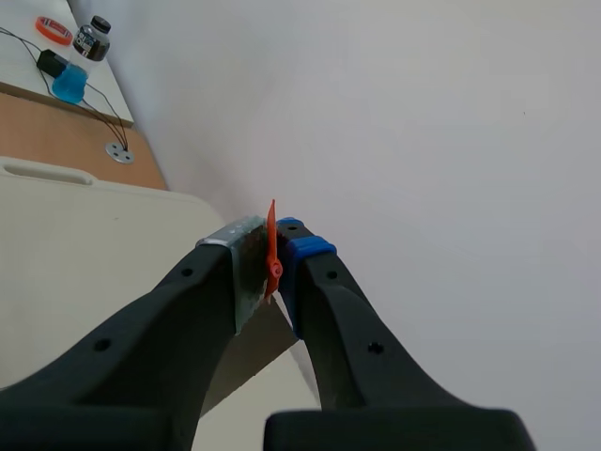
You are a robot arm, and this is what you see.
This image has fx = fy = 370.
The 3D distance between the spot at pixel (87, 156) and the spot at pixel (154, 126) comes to 226 mm.
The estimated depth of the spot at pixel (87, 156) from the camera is 861 mm.
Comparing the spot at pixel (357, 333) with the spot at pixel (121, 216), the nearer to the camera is the spot at pixel (357, 333).
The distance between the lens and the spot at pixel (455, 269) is 568 mm.
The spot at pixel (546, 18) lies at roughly 498 mm from the camera.
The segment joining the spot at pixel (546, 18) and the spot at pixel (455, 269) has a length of 373 mm.
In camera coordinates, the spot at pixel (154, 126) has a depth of 1034 mm.
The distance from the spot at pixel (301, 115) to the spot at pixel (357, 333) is 709 mm.
